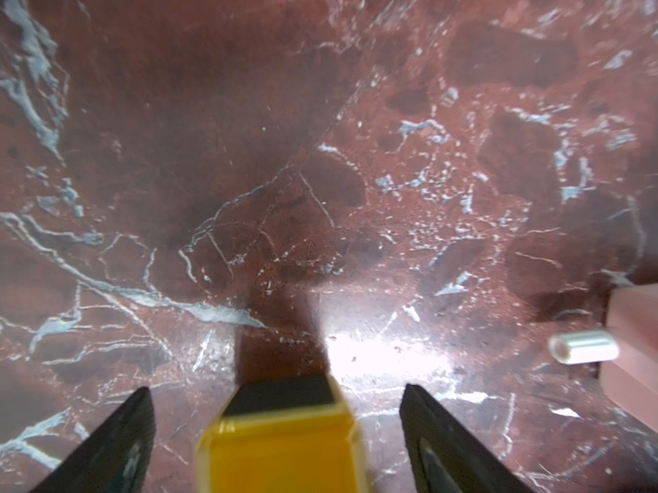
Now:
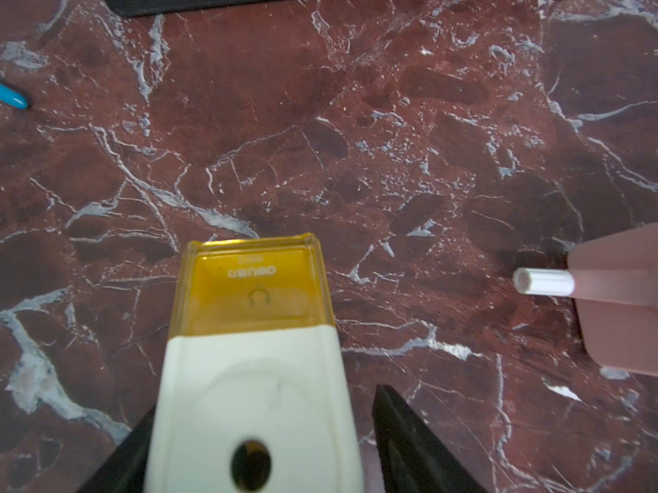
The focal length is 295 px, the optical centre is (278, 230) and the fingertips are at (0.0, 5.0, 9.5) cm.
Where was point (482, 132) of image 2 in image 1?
[552, 134]
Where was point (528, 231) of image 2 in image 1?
[576, 266]
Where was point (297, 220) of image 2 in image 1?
[306, 299]
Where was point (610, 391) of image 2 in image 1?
[607, 405]
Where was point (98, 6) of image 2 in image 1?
out of view
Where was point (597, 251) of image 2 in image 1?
[641, 307]
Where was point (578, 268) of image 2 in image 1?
[618, 313]
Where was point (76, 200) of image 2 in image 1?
[27, 319]
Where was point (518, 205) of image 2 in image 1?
[573, 236]
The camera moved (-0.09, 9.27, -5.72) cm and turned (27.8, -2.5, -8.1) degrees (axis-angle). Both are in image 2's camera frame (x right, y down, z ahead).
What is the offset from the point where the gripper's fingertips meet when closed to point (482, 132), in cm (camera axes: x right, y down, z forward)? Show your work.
In image 1: (552, 134)
Lens distortion: small
Corrected for the turn = (552, 134) rotated by (-27.8, 2.5, 8.1) degrees = (576, 322)
Shift in y = 322 − 132 = 190 px
Pixels from centre = 322 − 230 = 92 px
Depth = (focal length × move down − pixels from centre × move ahead) / shift = (295 × 9.27 − 92 × (-5.72)) / 190 = (2734.65 − (-526.24)) / 190 = 3260.89 / 190 = 17.2 cm
Right of the camera ≈ 11.9 cm
Down from the camera ≈ -5.4 cm
Offset = (right, down, depth) − fingertips = (11.9, -5.4, 17.2) − (0.0, 5.0, 9.5) = (11.9, -10.4, 7.7) cm
Between the fingers? no
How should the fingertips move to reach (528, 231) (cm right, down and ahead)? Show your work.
In image 1: (576, 266)
Lens distortion: small
Corrected for the turn = (576, 266) rotated by (-27.8, 2.5, 8.1) degrees = (667, 505)
Shift in y = 505 − 231 = 274 px
Pixels from centre = 505 − 230 = 275 px
Depth = (focal length × move down − pixels from centre × move ahead) / shift = (295 × 9.27 − 275 × (-5.72)) / 274 = (2734.65 − (-1573)) / 274 = 4307.65 / 274 = 15.7 cm
Right of the camera = (x − centre x) × depth / focal length = (528 − 278) × 15.7 / 295 = 13.3 cm
Down from the camera = (y − centre y) × depth / focal length = (231 − 230) × 15.7 / 295 = 0.1 cm
Offset = (right, down, depth) − fingertips = (13.3, 0.1, 15.7) − (0.0, 5.0, 9.5) = (13.3, -4.9, 6.2) cm
Between the fingers? no
